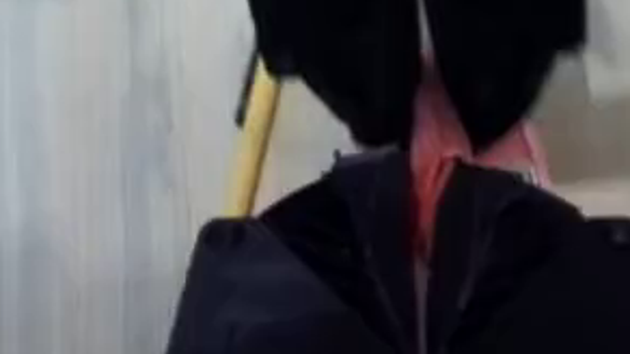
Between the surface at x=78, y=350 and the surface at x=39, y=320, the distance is 0.022 m.
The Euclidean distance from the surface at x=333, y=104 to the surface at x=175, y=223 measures 0.137 m.
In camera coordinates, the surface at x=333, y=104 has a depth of 0.235 m.
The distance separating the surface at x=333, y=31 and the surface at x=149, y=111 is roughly 0.166 m.
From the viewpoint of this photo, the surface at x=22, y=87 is 0.378 m away.
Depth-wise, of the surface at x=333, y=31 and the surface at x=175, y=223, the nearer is the surface at x=333, y=31.
